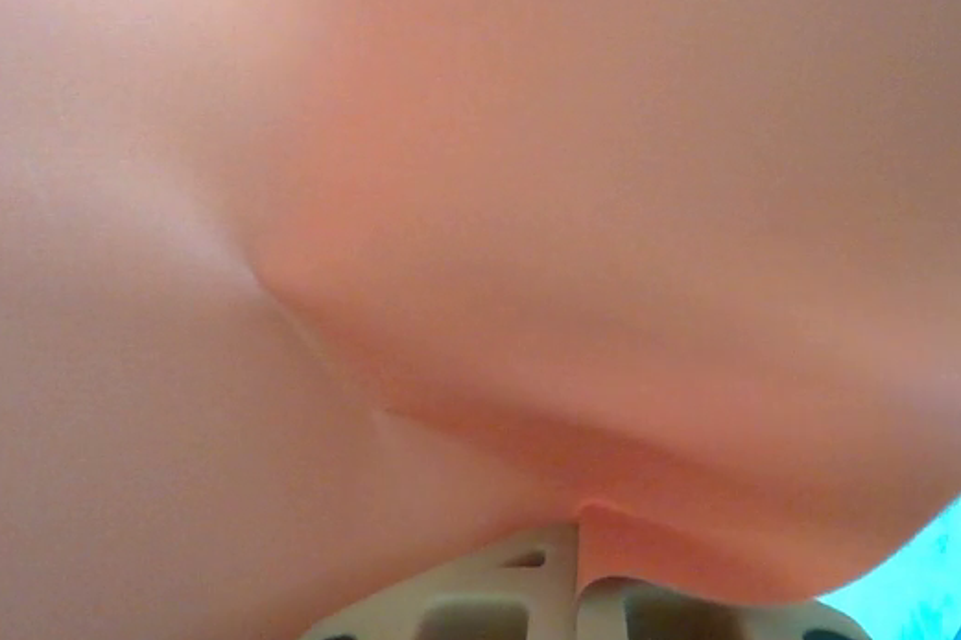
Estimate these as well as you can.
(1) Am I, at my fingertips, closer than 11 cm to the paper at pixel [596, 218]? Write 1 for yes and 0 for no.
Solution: 1
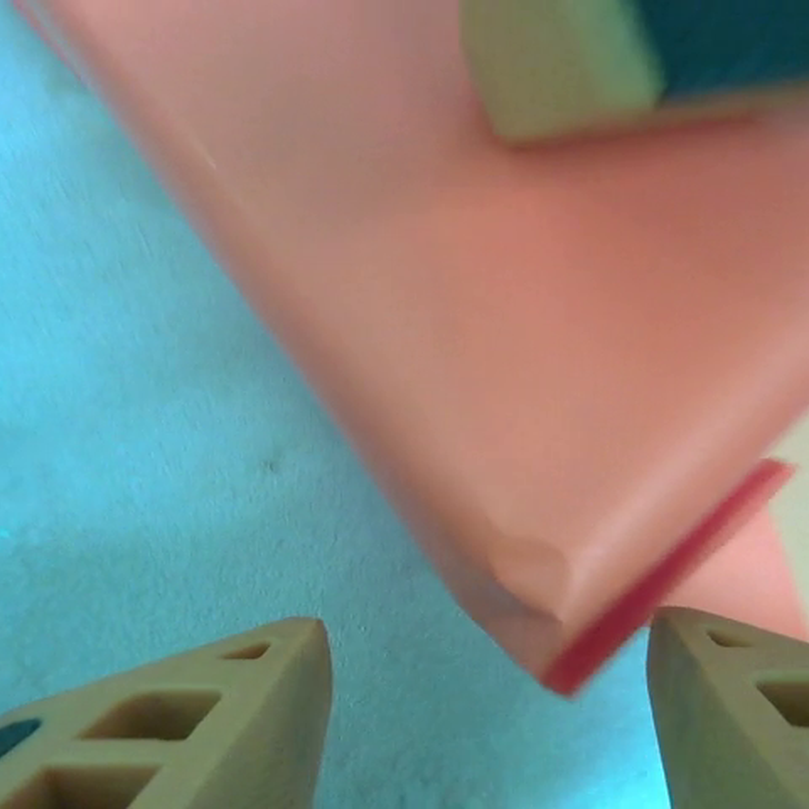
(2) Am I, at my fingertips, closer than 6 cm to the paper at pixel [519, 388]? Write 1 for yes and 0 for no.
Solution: 1
